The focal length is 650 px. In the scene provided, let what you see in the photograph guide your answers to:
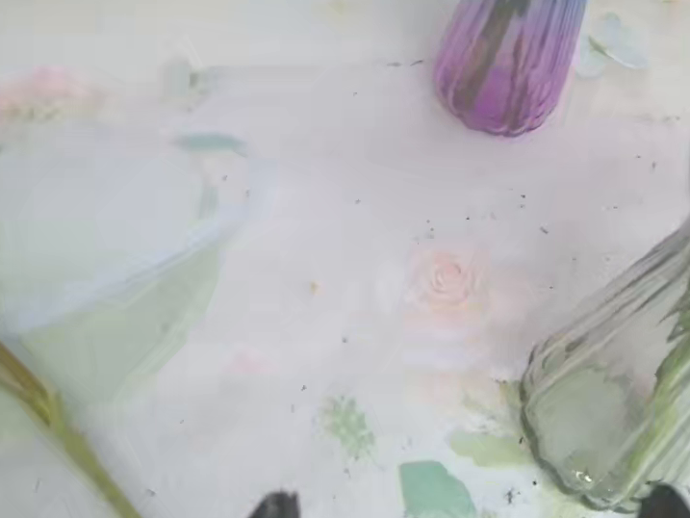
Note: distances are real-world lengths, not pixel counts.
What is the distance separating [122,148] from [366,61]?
0.640ft

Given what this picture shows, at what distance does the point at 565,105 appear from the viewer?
0.533m

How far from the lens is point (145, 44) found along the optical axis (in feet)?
1.686

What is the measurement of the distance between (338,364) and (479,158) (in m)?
0.191

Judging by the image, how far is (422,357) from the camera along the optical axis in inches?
15.91

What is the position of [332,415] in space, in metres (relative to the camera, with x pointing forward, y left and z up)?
(0.384, 0.003, -0.078)

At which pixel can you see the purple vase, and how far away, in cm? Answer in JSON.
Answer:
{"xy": [511, 2], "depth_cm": 41.9}

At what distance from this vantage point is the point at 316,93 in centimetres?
50.8

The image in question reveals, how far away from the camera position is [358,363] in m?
0.399

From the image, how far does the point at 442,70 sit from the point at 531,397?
25.0 cm

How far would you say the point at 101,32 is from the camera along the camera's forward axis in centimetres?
51.4

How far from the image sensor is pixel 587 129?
1.708ft

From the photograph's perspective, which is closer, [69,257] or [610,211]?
[69,257]

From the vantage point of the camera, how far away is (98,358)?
39.0 cm

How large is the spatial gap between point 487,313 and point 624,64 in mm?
310

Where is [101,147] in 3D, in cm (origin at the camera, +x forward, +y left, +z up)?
(46.0, 15.4, 7.2)

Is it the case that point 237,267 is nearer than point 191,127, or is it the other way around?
point 237,267

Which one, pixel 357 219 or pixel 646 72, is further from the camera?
pixel 646 72
